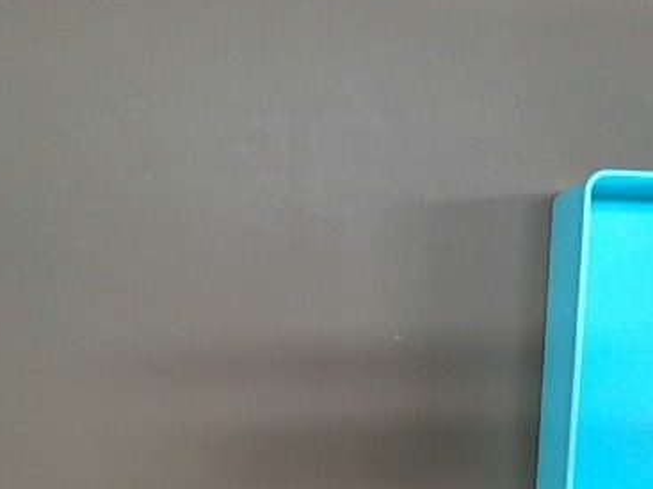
**For this image, determine the depth of point (550, 360). Report lengths in centimetres. No need to be exact. Return JSON.**
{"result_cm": 54}

**From this vantage point, how far off is point (104, 98), in centimetres? No need to be exact. Return JSON.**
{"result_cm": 57}

**Can you tell how far the bin at (564, 399) is from the camera, in centimetres? No need to be exact. Return JSON.**
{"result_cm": 49}

**Would you say point (241, 219) sits under 41 centimetres away from the camera? Return JSON.**
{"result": false}

